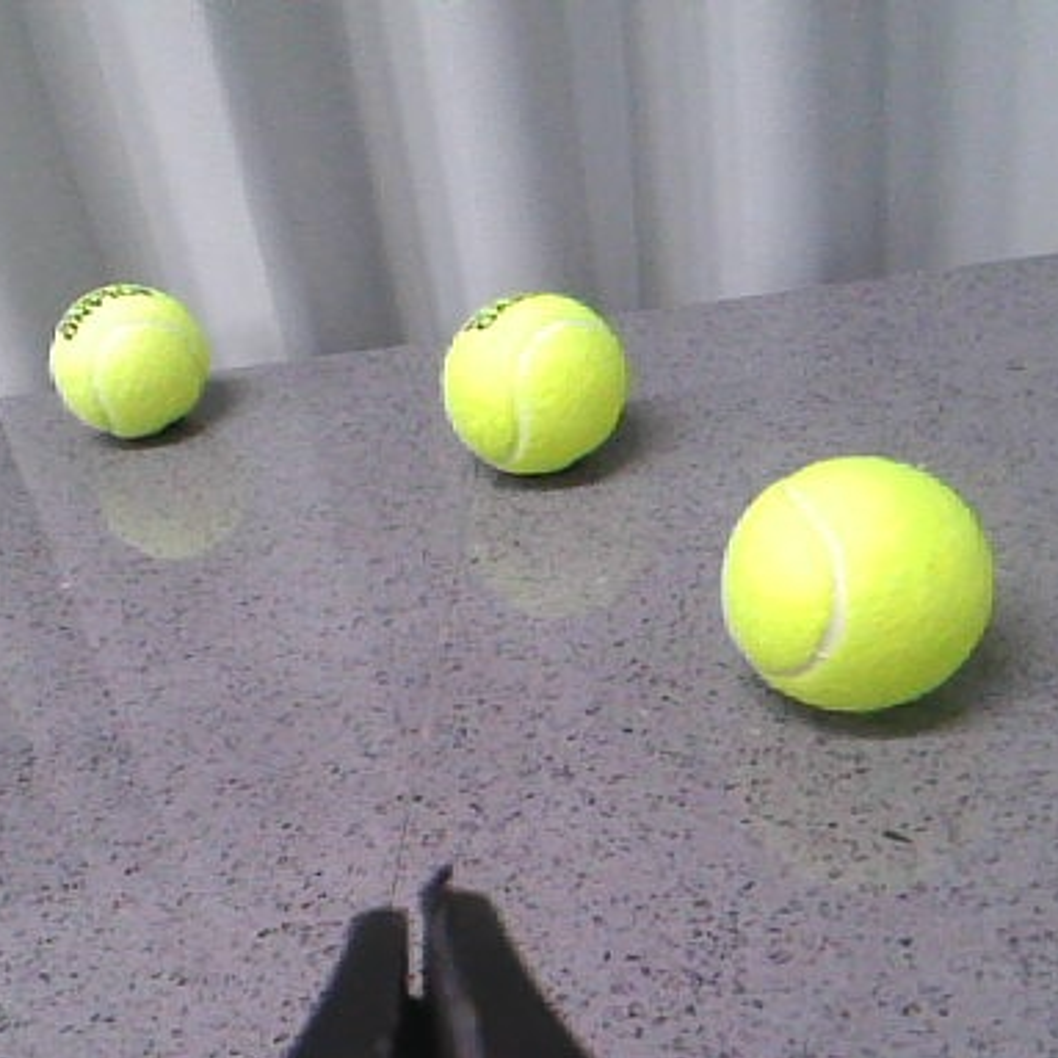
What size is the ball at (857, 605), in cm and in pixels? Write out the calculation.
True size: about 6.5 cm
Endpoints: (857, 457), (857, 711)
Size in the image = 711 - 457 = 254 px
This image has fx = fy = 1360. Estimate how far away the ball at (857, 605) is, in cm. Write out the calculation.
Depth = focal length * true size / size in the image = 1360 * 6.5 / 254 = 34.8 cm
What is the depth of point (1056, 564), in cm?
40.6
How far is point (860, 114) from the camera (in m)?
0.604
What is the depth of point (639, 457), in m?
0.515
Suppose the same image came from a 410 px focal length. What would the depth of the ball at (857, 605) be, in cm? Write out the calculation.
Depth = focal length * true size / size in the image = 410 * 6.5 / 254 = 10.5 cm
